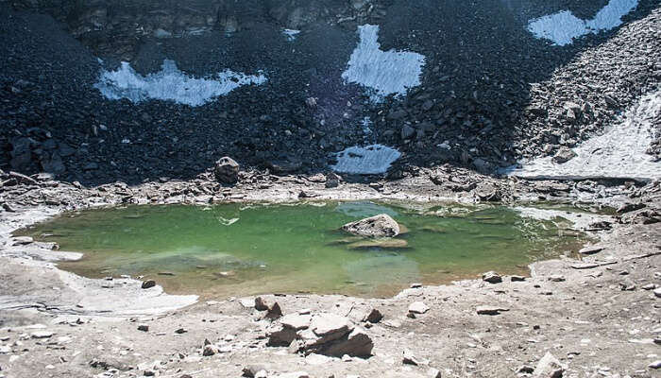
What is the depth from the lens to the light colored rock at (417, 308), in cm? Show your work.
Edge pixels: (408, 307), (429, 307)
Actual size across the line of sight ≈ 38.6 cm
Size in pixels = 429 - 408 = 21 px
Focal length ≈ 490 px
Distance from the camera = focal length · actual size / size in pixels = 490 · 38.6 / 21 = 900.7 cm
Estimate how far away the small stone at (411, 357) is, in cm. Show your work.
Edge pixels: (402, 362), (420, 362)
Actual size across the line of sight ≈ 23.0 cm
Size in pixels = 420 - 402 = 18 px
Distance from the camera = focal length · actual size / size in pixels = 490 · 23.0 / 18 = 626.1 cm
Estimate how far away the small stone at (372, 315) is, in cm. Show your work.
Edge pixels: (376, 309), (365, 322)
Actual size across the line of sight ≈ 29.4 cm
Size in pixels = √((376 - 365)² + (322 - 309)²) = 17 px
Distance from the camera = focal length · actual size / size in pixels = 490 · 29.4 / 17 = 847.4 cm
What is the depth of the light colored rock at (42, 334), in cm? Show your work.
Edge pixels: (30, 335), (54, 333)
Actual size across the line of sight ≈ 35.6 cm
Size in pixels = √((54 - 30)² + (335 - 333)²) = 24 px
Distance from the camera = focal length · actual size / size in pixels = 490 · 35.6 / 24 = 726.8 cm
